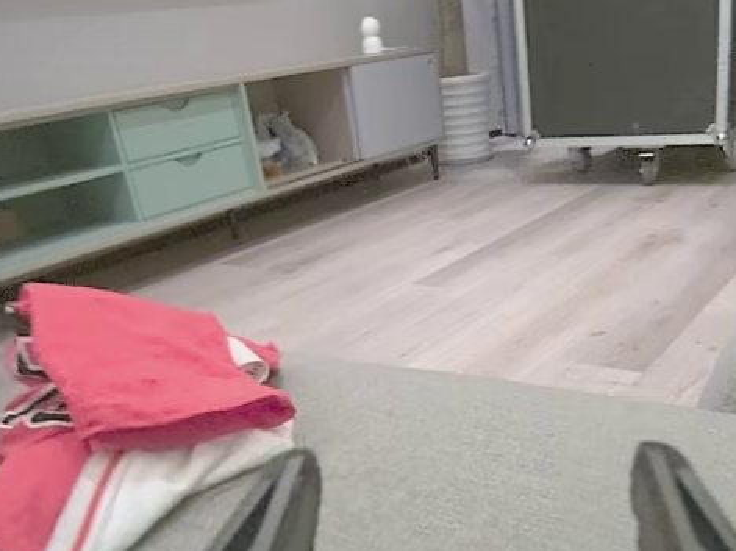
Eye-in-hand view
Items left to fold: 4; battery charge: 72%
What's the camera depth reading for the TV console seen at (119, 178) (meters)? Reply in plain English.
The range from the camera to the TV console seen at (119, 178) is 2.22 m.
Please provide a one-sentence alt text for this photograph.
A robot's gripper hovers over a grey surface holding red and white fabric, with a low cabinet and a wooden floor beyond.
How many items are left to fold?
4 items
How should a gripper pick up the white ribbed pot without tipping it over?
It should be held firmly around its body and kept upright, as a plant stem or trunk rises from it.
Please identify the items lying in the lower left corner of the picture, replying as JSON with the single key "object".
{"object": "folded clothing"}
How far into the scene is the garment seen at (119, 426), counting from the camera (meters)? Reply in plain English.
The scene depth at the garment seen at (119, 426) is 0.36 m.
